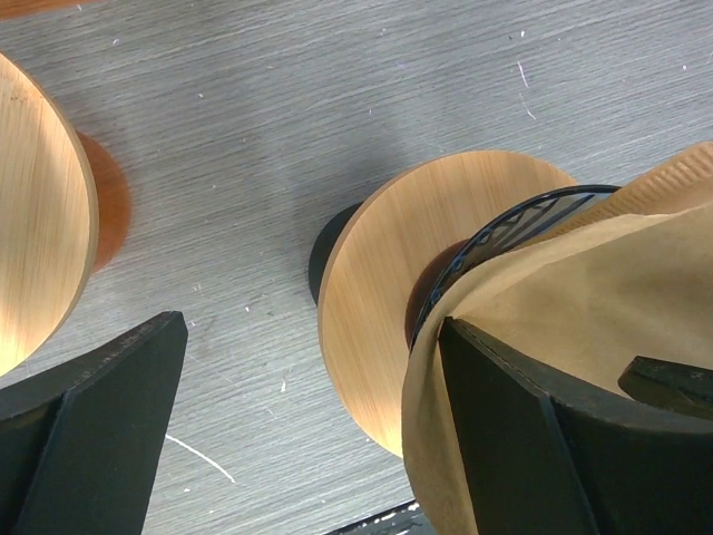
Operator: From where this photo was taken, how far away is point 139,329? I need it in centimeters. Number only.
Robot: 12.3
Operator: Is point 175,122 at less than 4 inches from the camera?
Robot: no
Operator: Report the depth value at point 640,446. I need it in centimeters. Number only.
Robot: 6.1
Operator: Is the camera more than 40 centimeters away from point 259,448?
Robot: no
